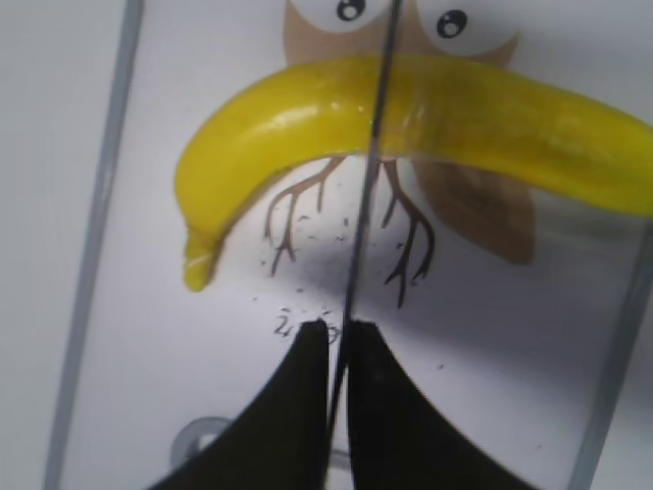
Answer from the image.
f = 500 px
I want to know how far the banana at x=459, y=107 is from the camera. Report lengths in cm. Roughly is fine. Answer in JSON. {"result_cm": 16}
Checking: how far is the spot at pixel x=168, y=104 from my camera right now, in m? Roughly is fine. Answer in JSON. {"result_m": 0.20}
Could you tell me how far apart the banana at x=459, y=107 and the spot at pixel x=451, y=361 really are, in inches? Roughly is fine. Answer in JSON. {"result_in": 4}
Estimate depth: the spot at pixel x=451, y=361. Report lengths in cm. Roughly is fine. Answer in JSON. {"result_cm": 20}
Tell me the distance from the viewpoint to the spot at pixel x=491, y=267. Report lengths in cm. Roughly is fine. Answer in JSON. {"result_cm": 19}
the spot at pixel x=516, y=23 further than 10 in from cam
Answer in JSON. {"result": false}
